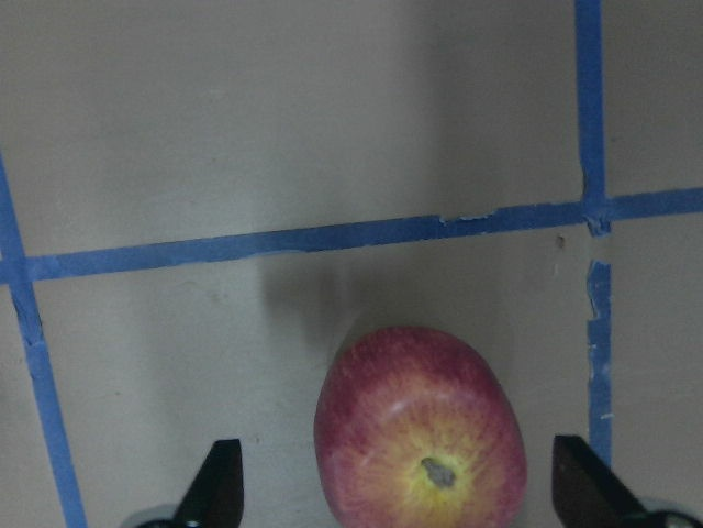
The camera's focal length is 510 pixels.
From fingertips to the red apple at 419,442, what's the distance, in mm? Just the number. 9
